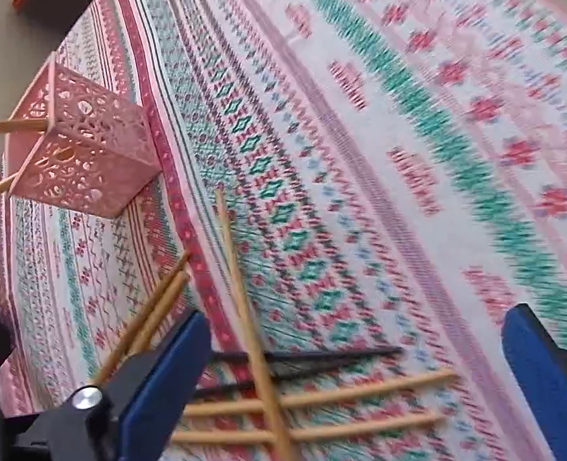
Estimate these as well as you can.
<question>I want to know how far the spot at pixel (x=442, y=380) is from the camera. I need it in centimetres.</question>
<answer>about 16.1 cm</answer>
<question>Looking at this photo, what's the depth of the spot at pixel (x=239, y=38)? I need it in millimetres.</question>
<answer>about 255 mm</answer>
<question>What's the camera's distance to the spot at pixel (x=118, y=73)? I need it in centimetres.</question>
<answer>about 33.5 cm</answer>
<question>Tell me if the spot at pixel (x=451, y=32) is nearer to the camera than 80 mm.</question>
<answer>no</answer>
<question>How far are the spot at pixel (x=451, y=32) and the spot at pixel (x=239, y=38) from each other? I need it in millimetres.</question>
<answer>about 141 mm</answer>
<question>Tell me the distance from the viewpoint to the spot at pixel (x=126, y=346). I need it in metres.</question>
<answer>about 0.267 m</answer>
